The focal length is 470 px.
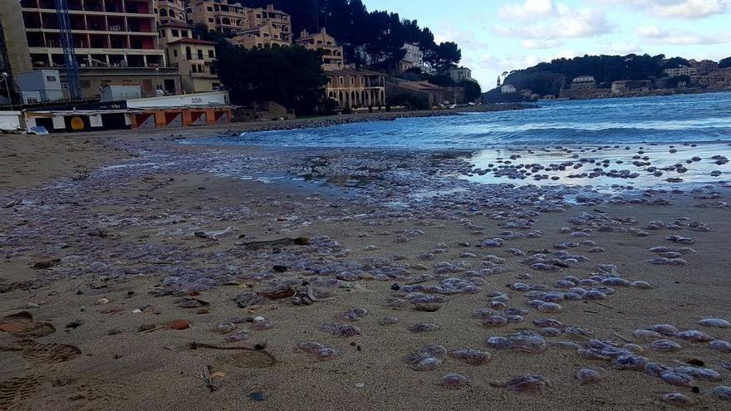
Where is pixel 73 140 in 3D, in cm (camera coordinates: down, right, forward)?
(-454, -2048, 3319)

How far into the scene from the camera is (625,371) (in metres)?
2.89

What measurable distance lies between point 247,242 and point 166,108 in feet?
211

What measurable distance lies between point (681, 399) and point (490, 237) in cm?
403

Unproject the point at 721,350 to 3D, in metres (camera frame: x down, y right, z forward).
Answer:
(0.93, 2.28, 3.04)

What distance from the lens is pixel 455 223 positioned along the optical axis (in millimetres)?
7422

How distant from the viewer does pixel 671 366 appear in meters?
2.89

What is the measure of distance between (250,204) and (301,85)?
72549mm

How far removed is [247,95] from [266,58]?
7.17 metres

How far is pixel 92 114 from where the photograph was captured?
56281 mm

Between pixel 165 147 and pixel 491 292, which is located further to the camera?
pixel 165 147

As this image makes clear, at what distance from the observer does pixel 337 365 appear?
309 cm

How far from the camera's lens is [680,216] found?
6984mm

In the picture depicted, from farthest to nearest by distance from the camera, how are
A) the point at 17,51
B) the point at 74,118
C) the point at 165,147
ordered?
the point at 17,51 > the point at 74,118 > the point at 165,147

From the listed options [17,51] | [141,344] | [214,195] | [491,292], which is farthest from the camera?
[17,51]

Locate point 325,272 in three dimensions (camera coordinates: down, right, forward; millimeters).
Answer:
(734, -439, 5160)

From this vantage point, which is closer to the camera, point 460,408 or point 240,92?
point 460,408

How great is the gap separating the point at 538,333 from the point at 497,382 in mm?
801

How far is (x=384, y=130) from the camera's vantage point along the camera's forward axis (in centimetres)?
4419

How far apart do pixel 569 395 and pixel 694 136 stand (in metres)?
22.8

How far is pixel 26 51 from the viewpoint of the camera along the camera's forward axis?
71750 millimetres

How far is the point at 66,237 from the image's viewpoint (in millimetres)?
7359

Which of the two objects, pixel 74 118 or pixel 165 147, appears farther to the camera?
pixel 74 118
